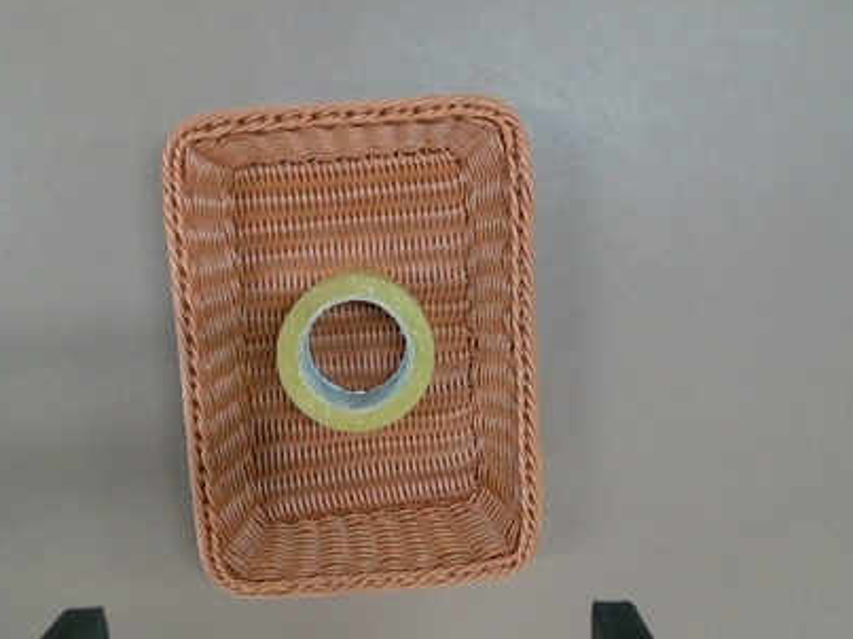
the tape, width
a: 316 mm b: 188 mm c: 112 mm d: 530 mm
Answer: c: 112 mm
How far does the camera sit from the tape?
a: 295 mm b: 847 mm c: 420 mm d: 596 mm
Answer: d: 596 mm
